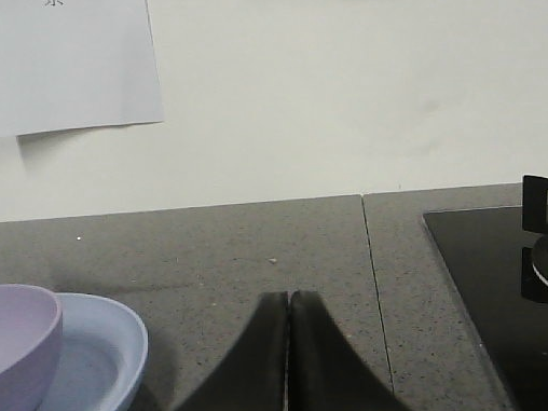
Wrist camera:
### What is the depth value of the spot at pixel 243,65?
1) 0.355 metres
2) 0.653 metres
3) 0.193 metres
2

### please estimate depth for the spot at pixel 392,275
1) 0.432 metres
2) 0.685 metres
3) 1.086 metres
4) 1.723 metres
1

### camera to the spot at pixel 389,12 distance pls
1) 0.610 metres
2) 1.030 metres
1

